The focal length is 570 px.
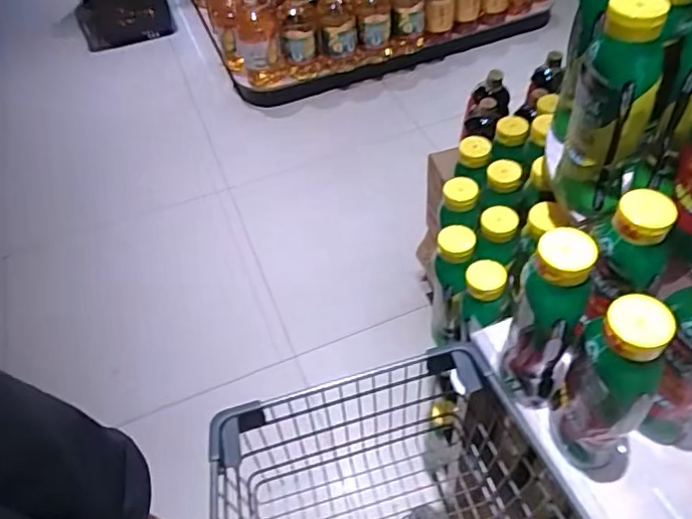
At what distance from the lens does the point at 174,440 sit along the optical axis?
1547mm

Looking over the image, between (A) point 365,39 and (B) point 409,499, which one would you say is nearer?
(B) point 409,499

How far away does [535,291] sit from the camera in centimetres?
55.0

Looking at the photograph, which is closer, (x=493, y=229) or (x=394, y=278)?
(x=493, y=229)

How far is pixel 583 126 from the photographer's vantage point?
1.999 ft

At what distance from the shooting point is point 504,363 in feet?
2.318

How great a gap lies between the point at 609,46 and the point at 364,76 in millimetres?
2377

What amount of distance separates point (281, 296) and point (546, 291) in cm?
188.2

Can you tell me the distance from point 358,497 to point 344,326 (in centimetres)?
134.4

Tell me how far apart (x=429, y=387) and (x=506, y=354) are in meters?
0.228

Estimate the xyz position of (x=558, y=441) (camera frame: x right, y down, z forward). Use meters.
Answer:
(0.243, 0.208, 0.644)

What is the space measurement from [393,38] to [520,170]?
78.64 inches

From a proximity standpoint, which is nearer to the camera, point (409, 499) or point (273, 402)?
point (273, 402)

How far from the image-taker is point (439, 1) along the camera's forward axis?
262.6 cm

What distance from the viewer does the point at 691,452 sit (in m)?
0.635

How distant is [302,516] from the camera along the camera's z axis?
0.927 metres

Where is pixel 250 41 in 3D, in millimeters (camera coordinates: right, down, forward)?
(-428, -985, 2610)

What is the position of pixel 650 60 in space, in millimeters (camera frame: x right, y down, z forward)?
(284, -186, 522)

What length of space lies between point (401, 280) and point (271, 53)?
1.276 meters

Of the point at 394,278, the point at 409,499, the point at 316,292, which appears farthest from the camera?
the point at 316,292

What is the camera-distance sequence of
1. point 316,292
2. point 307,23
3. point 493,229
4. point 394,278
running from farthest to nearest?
point 307,23
point 316,292
point 394,278
point 493,229

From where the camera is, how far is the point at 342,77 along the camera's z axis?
9.092 feet

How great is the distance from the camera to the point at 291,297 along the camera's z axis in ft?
7.674
